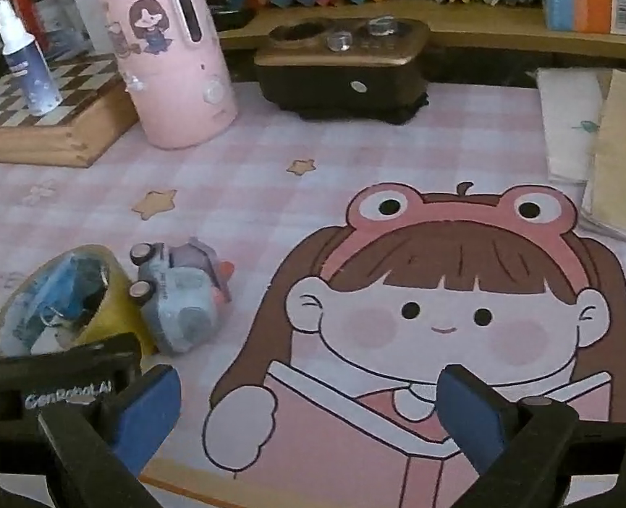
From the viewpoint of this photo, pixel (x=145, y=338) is 26.2 cm away.
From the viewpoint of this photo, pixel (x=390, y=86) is 37.0 cm away.
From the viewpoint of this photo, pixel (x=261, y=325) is 27.9 cm away.
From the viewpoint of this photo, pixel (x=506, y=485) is 6.5 cm away.
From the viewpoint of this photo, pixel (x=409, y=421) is 22.3 cm away.
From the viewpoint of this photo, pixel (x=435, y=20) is 43.1 cm away.
